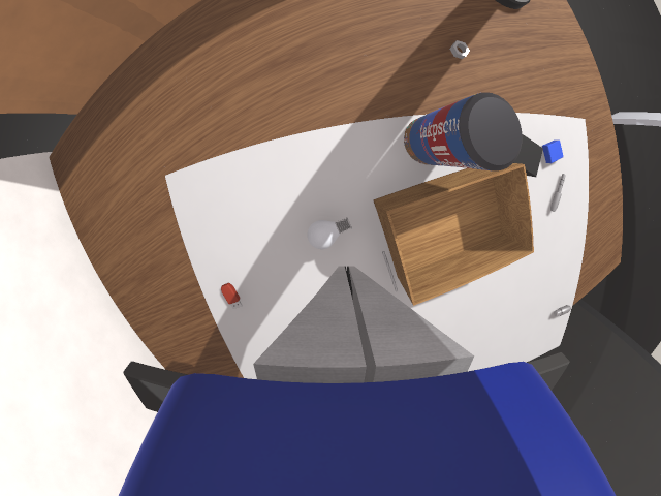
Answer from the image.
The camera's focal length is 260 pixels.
Check whether the distance from the camera to the bin @ x=457, y=228 exceeds 23 in.
no
Check whether the distance from the camera to the bulb @ x=325, y=233 exceeds 5 in.
yes
Check whether the distance from the camera to the can @ x=467, y=134 exceeds 2 in.
yes
Check whether the distance from the camera to the nut @ x=462, y=48 exceeds 3 in.
yes
Check whether the distance from the camera to the plug @ x=230, y=296 exceeds 7 in.
yes
Check whether the distance from the camera to the spot at pixel x=142, y=74 exceeds 6 in.
yes
If I drew a straight line from the block @ x=553, y=151 to the can @ x=467, y=134, how long would it be? (in inches)
9.8 in
